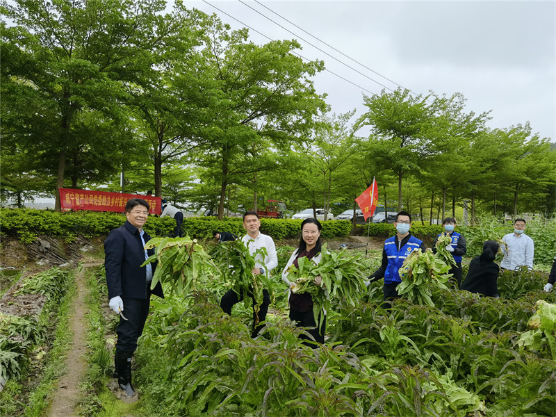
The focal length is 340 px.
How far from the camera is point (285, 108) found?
12930mm

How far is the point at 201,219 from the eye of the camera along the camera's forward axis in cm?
1205

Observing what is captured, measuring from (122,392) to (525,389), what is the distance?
10.6 feet

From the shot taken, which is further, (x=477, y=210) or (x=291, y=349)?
(x=477, y=210)

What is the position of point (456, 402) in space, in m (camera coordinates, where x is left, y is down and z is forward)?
(-1.32, 1.43, 2.54)

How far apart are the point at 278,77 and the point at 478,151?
1307cm

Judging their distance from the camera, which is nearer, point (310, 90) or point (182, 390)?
point (182, 390)

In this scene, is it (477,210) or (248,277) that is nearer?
(248,277)

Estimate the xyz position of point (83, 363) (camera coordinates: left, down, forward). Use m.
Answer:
(2.07, 1.66, 3.68)

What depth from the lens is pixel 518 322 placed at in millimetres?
3525

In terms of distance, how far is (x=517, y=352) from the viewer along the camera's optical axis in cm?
280

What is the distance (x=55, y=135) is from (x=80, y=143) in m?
1.61

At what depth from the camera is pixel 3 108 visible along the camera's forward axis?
840 centimetres

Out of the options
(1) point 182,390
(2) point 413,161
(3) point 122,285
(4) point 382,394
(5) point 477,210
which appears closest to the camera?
(4) point 382,394

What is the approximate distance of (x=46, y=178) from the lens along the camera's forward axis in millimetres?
14141

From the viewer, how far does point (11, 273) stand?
7.28 m

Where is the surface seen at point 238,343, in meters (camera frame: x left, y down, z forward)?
(0.28, 0.97, 2.48)

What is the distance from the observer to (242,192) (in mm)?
20344

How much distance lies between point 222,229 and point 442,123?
11.3 meters

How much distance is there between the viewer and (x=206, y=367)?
2557 millimetres

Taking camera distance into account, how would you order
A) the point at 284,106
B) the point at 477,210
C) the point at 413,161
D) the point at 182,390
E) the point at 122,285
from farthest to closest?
1. the point at 477,210
2. the point at 413,161
3. the point at 284,106
4. the point at 122,285
5. the point at 182,390

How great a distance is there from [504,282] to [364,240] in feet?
35.8

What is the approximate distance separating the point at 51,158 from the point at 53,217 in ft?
15.3
